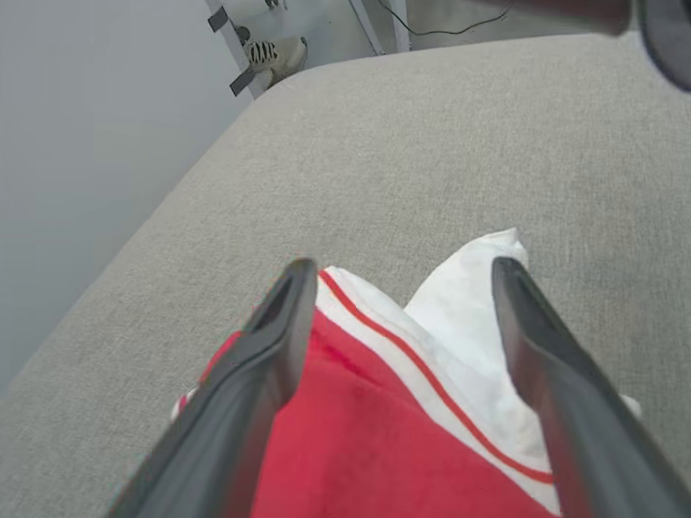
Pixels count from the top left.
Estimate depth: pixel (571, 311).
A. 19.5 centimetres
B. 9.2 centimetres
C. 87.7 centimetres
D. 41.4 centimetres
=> A
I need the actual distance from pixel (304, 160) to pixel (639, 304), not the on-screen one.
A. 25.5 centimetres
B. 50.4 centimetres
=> A
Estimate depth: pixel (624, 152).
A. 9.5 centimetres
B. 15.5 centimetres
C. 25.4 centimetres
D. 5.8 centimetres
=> C
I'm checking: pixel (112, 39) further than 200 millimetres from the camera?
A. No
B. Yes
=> B
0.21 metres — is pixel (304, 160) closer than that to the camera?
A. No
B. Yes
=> A
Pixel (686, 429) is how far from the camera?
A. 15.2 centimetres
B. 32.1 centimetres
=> A
